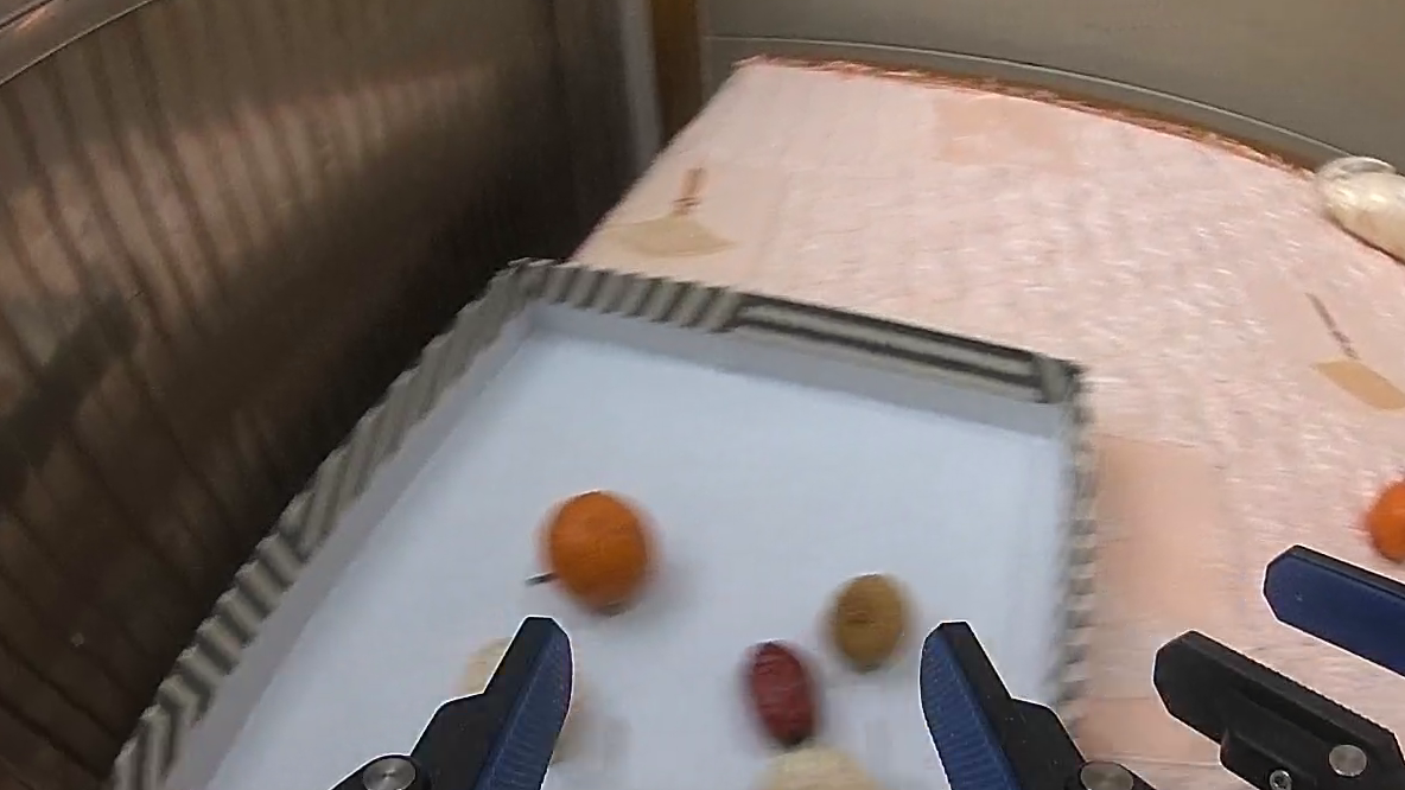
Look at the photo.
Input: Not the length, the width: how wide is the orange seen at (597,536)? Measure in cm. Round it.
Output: 3 cm
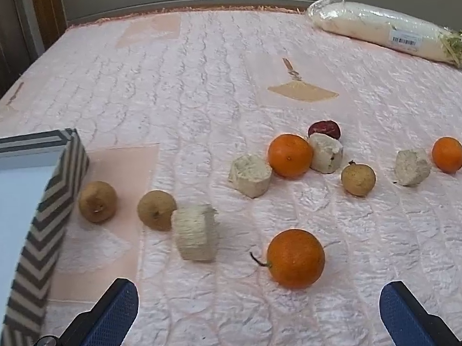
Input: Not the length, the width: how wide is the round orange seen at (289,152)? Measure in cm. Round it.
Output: 3 cm
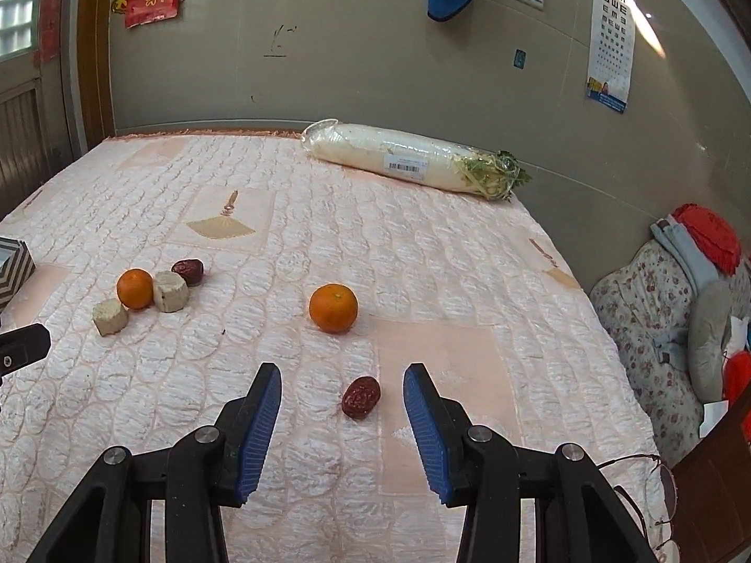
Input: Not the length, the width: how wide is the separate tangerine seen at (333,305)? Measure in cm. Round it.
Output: 3 cm
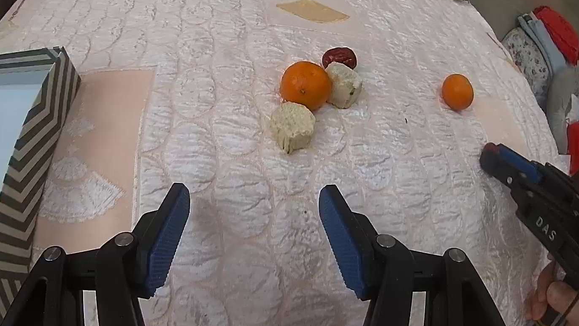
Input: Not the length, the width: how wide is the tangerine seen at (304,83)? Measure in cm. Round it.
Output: 3 cm
